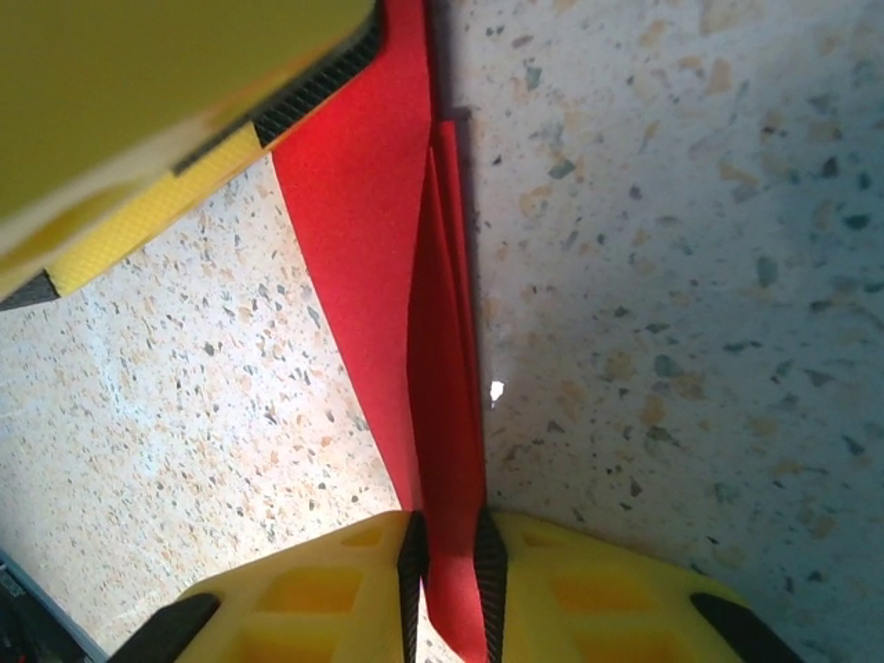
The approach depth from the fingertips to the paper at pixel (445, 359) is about 0.2 in.
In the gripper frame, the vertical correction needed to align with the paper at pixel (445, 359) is 1.2 in up.
